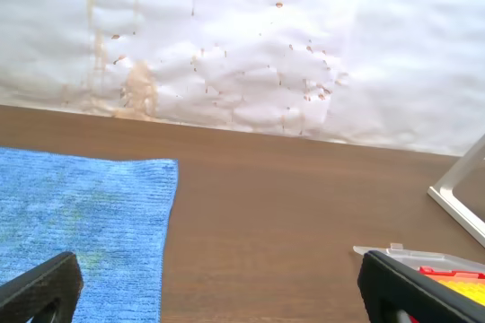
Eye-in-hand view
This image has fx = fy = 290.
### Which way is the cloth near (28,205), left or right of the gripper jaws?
left

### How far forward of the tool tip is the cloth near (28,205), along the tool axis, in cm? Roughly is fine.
20

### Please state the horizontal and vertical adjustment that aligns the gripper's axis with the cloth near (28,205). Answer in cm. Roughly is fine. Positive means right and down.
(-24, 13)

